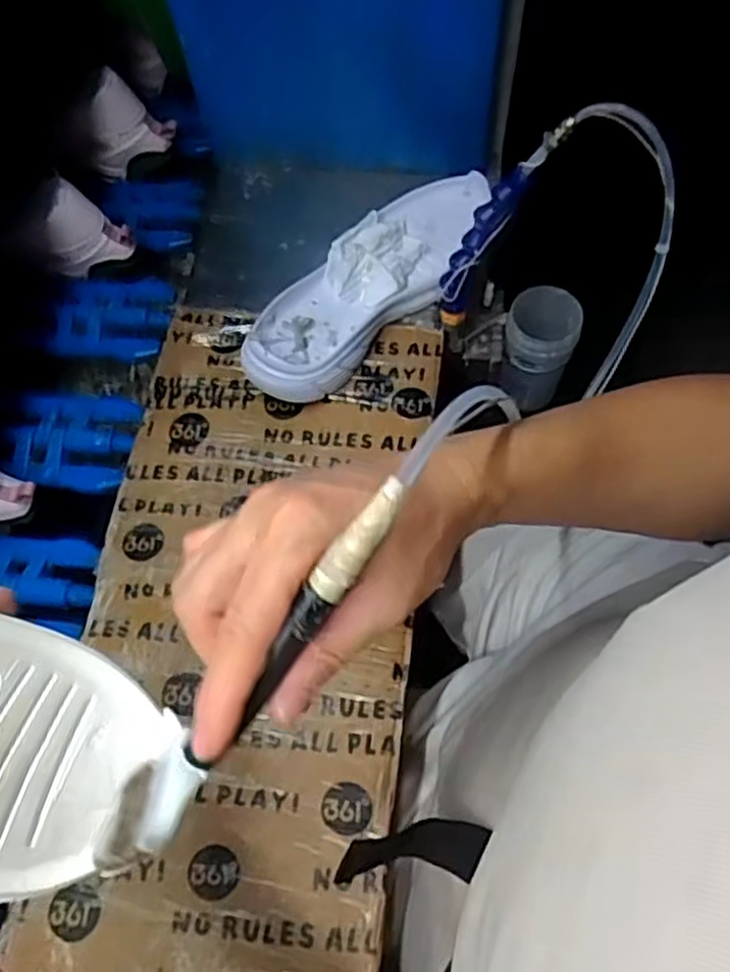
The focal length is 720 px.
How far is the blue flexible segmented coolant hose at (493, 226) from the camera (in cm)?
58.7
